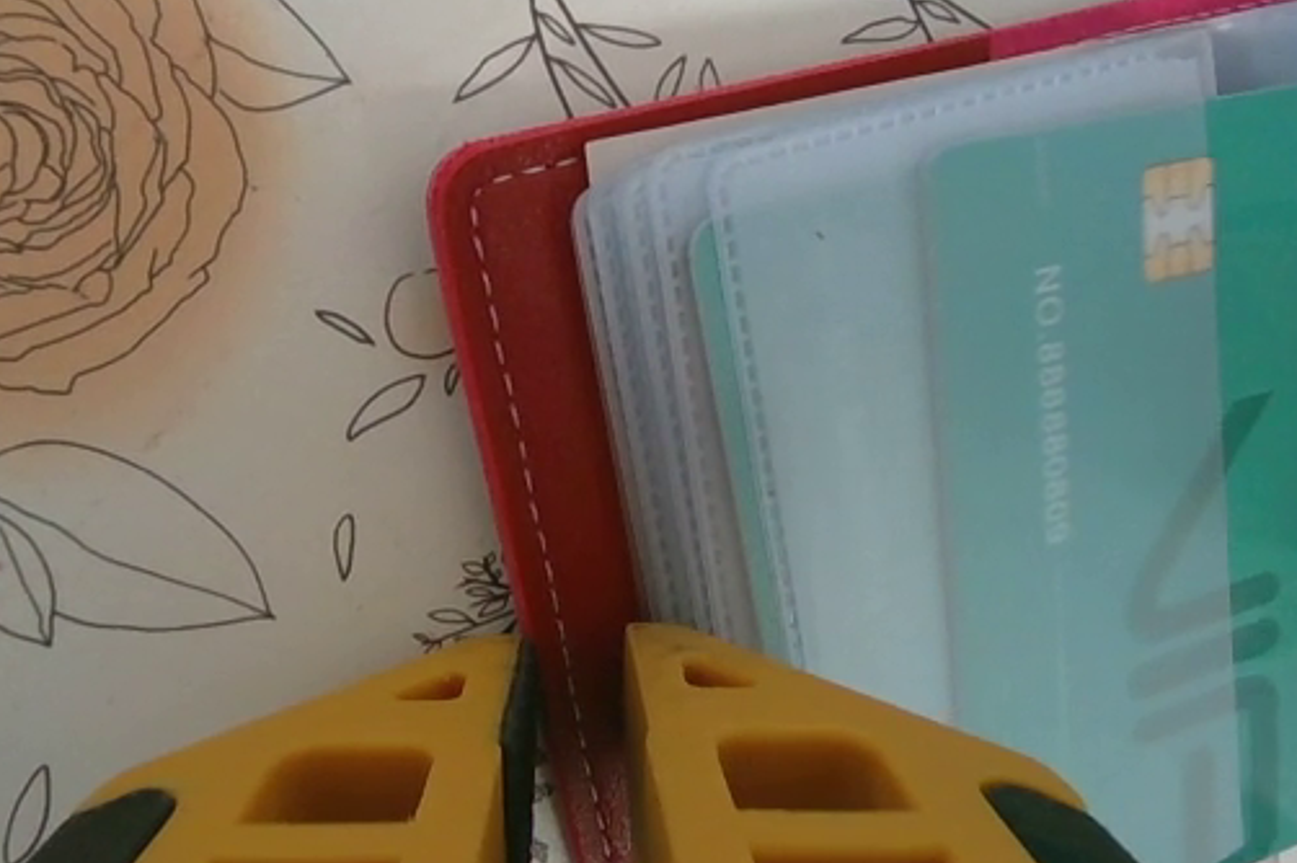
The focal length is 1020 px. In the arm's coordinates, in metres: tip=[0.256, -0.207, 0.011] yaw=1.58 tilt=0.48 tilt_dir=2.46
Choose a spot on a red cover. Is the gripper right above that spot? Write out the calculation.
Red cover: pixel (505, 192)
Where the gripper would land: (575, 681)
Error right in the image ≈ -0.006 m
Error up in the image ≈ 0.044 m
Image right, in the arm's axes = (cos(yaw), sin(yaw)) = (cos(1.58), sin(1.58)) = (-0.009, 1.000)
Image up, in the arm's axes = (-sin(yaw), cos(yaw)) = (-1.000, -0.009)
Move = error right · image right + error up · image up = -0.006 · (-0.009, 1.000) + 0.044 · (-1.000, -0.009) = (-0.044, -0.006) m
New position = tip + move = (0.256, -0.207) + (-0.044, -0.006) = (0.212, -0.213) m
Length of the move = √((-0.044)² + (-0.006)²) = 0.044 m
Lined up (within 0.02 m)? 0.044 ≥ 0.02, so no
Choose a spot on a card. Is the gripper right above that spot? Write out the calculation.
Card: pixel (1161, 282)
Where the gripper would land: (575, 681)
Error right in the image ≈ 0.055 m
Error up in the image ≈ 0.035 m
Image right, in the arm's axes = (cos(yaw), sin(yaw)) = (cos(1.58), sin(1.58)) = (-0.009, 1.000)
Image up, in the arm's axes = (-sin(yaw), cos(yaw)) = (-1.000, -0.009)
Move = error right · image right + error up · image up = 0.055 · (-0.009, 1.000) + 0.035 · (-1.000, -0.009) = (-0.035, 0.055) m
New position = tip + move = (0.256, -0.207) + (-0.035, 0.055) = (0.221, -0.152) m
Length of the move = √((-0.035)² + 0.055²) = 0.065 m
Lined up (within 0.02 m)? 0.065 ≥ 0.02, so no
